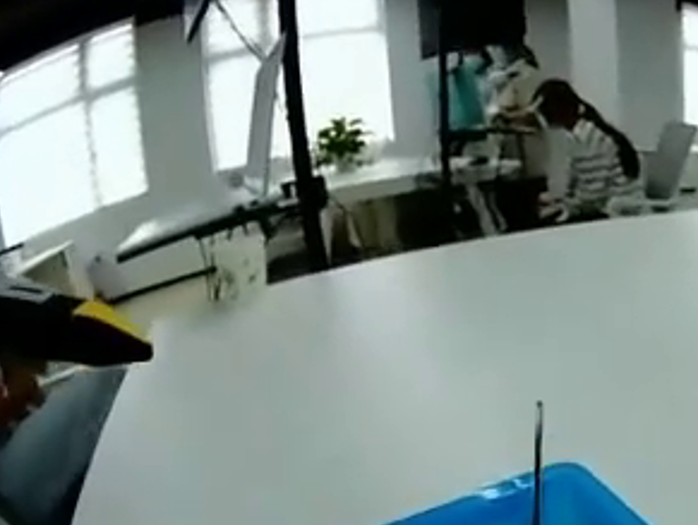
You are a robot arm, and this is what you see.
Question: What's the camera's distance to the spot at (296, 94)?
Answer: 85.9 cm or so.

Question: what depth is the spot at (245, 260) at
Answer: I'd say 63.3 cm.

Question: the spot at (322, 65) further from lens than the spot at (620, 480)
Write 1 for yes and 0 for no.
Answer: 1

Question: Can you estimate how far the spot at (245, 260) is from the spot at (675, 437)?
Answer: The distance is about 52.0 cm.

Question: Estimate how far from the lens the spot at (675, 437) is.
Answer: Looks like 23.5 cm.

